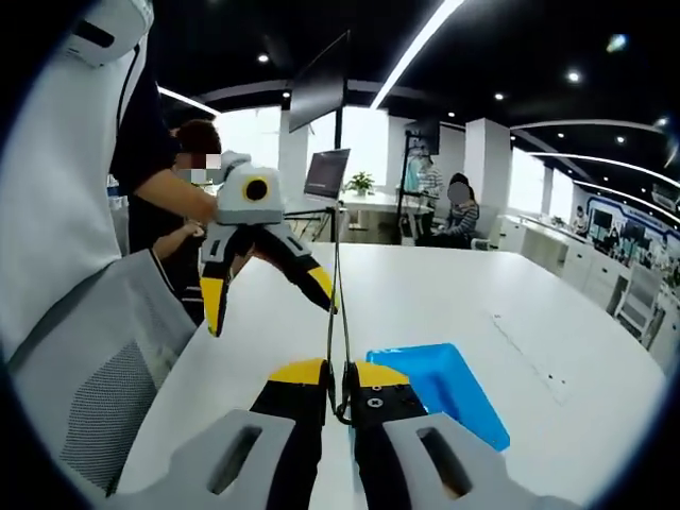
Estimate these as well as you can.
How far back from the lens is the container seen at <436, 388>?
Its depth is about 0.242 metres.
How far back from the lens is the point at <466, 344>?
Its depth is about 0.324 metres.
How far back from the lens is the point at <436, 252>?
Its depth is about 0.803 metres.
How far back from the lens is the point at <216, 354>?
Its depth is about 0.275 metres.
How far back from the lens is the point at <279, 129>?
Its depth is about 3.966 metres.
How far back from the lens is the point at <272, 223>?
Its depth is about 0.249 metres.
